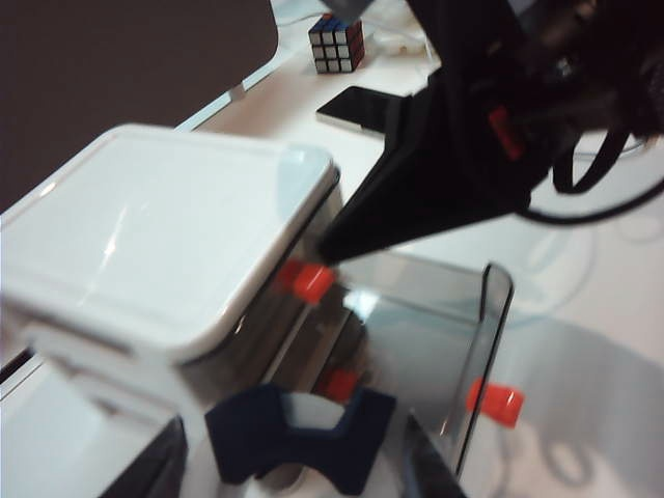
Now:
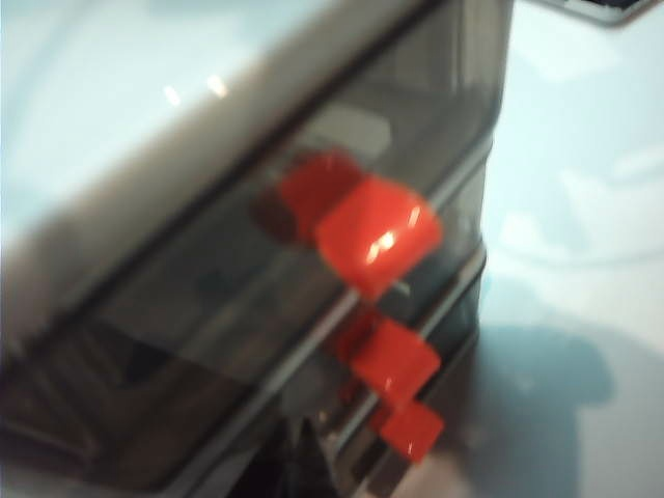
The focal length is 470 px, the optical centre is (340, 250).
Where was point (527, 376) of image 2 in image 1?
[389, 355]
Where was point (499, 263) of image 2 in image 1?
[369, 298]
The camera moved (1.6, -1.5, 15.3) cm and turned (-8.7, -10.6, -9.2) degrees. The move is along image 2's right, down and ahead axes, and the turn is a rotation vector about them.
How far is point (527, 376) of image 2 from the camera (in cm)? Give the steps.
Match in image 1: (389, 355)
Lens distortion: small
Without the rotation = (389, 355) rotated by (8.7, 10.6, 9.2) degrees = (465, 298)
Parallax in y = 298 - 376 = -78 px
Pixels from centre = 298 - 250 = 48 px
Depth = (focal length × move down - pixels from centre × move ahead) / parallax = (470 × (-1.5) - 48 × 15.3) / (-78) = (-705 - 734.4) / (-78) = -1439.4 / (-78) = 18.5 cm
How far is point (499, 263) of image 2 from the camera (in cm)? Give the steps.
Match in image 1: (369, 298)
Lens distortion: small
Without the rotation = (369, 298) rotated by (8.7, 10.6, 9.2) degrees = (455, 238)
Parallax in x = 455 - 499 = -44 px
Pixels from centre = 455 - 340 = 115 px
Depth = (focal length × move right - pixels from centre × move ahead) / parallax = (470 × 1.6 - 115 × 15.3) / (-44) = (752 - 1759.5) / (-44) = -1007.5 / (-44) = 22.9 cm
